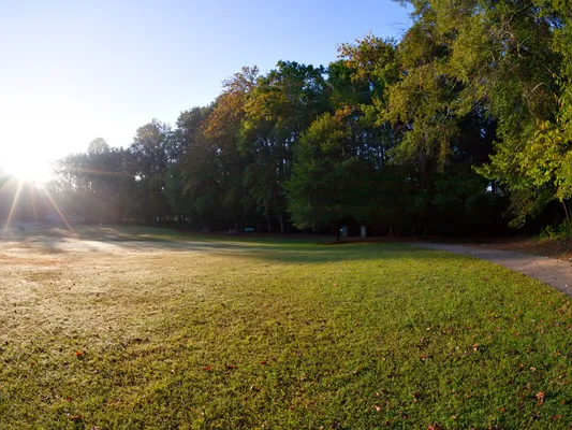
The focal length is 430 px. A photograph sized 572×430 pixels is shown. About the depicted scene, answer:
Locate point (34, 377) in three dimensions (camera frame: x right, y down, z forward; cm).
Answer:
(-271, 175, 475)

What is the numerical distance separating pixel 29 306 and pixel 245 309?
3.64m

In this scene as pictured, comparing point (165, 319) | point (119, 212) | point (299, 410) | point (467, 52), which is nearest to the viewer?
point (299, 410)

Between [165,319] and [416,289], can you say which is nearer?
[165,319]

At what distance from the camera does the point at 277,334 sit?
613 cm

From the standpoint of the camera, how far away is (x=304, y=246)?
24.0 meters

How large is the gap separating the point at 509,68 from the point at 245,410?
1167cm

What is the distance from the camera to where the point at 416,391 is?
4.64 meters

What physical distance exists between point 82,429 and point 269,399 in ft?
5.76

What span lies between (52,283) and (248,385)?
699cm

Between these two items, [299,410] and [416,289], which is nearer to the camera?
[299,410]

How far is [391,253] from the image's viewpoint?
52.1ft

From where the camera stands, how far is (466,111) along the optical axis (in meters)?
13.5

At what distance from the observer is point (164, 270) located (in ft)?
39.7

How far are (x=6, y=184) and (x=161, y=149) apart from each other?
93.0 feet

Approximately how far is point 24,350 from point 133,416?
2182 millimetres

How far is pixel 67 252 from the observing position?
1919 cm

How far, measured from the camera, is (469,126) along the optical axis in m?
26.0

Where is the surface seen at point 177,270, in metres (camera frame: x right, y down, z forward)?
(-2.98, 1.52, 12.04)

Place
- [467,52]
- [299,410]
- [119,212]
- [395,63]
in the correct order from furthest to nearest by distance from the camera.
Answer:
[119,212] → [395,63] → [467,52] → [299,410]

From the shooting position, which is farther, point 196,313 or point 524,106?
point 524,106

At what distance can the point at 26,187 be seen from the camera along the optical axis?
73503mm

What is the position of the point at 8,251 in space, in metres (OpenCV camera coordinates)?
(-12.04, 1.56, 19.10)
